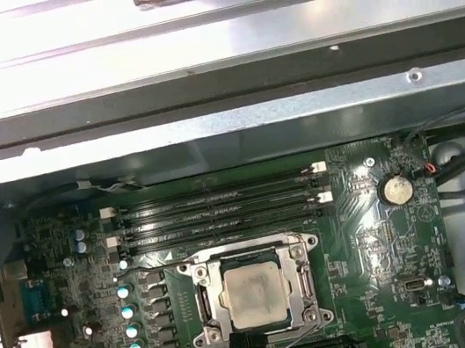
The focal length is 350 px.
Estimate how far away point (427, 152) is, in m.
0.247
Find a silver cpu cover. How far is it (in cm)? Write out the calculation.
Pixel: (253, 285)
Opposite edges: (198, 303), (312, 280)
Apparent size = √((312 - 198)² + (303 - 280)²) = 116 px
Actual size ≈ 8.2 cm
Depth = focal length · actual size / apparent size = 350 · 8.2 / 116 = 24.7 cm
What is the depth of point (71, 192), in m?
0.222
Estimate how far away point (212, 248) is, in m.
0.250
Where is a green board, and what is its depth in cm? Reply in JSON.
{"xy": [374, 245], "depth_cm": 24.9}
